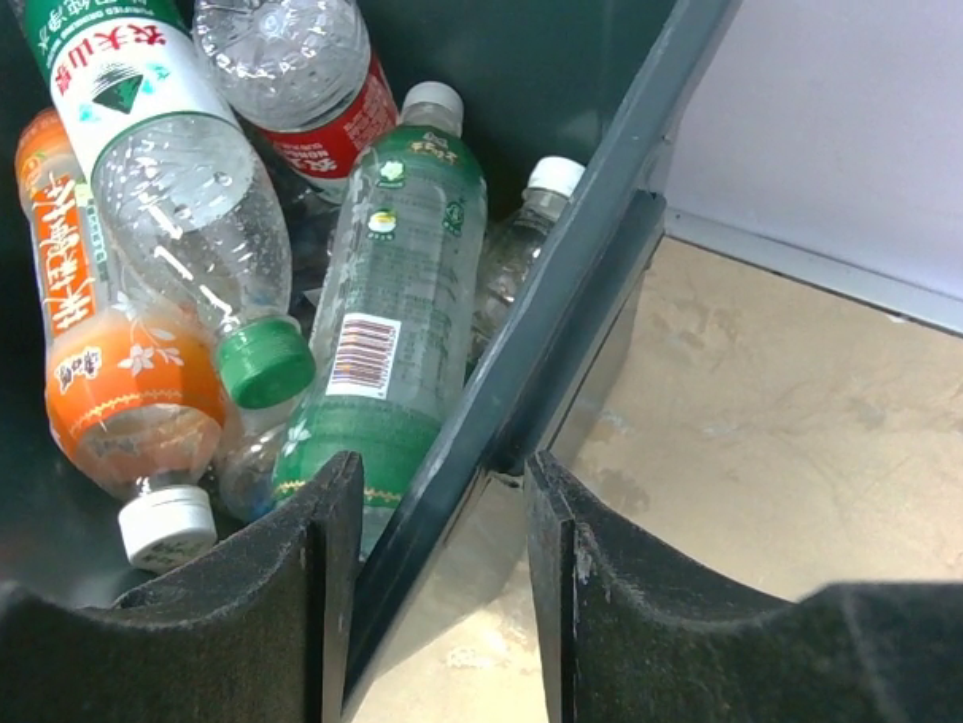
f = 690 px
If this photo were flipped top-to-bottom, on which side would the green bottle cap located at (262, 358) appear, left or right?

Left.

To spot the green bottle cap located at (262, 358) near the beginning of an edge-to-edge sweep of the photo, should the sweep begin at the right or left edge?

Left.

